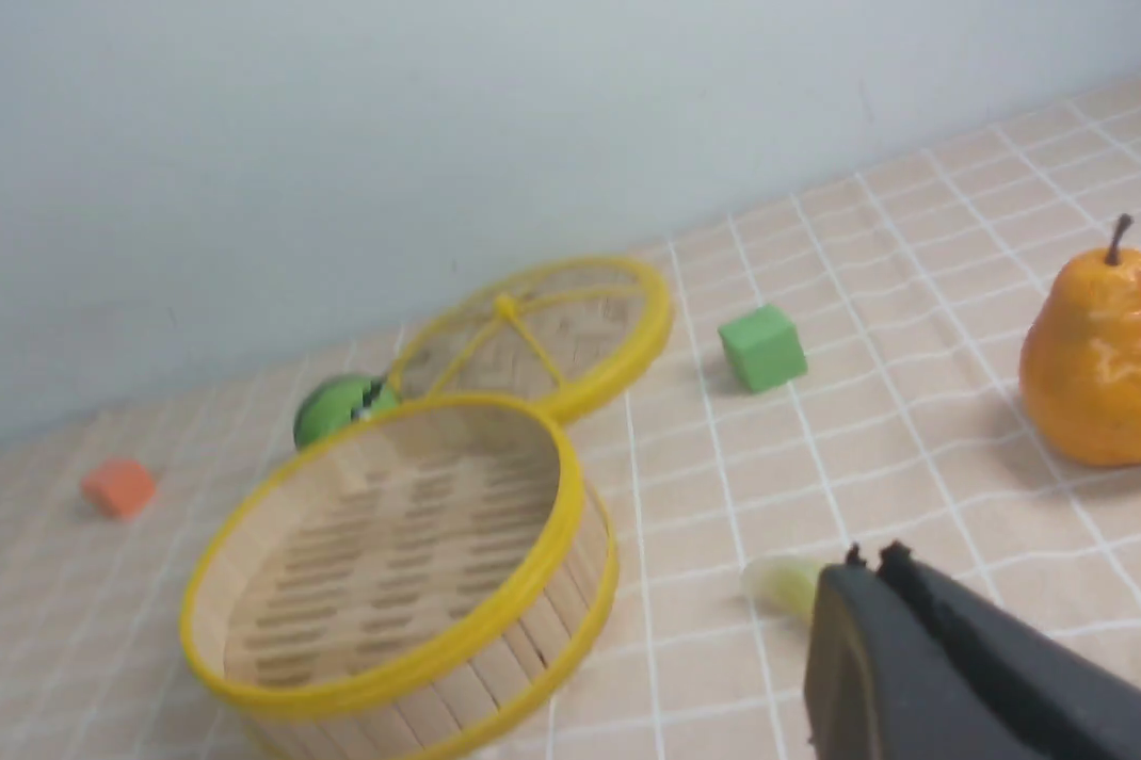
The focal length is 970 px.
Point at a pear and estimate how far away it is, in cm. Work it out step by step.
Pixel: (1086, 361)
Edge pixels: (1087, 251), (1087, 465)
Size in pixels = 465 - 251 = 214 px
True size ≈ 9.0 cm
Depth = focal length × true size / size in pixels = 970 × 9.0 / 214 = 40.8 cm
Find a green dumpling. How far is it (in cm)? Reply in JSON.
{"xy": [775, 583], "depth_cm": 43.0}
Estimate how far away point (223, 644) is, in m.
0.522
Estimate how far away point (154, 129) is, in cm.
78.2
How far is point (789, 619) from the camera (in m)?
0.431
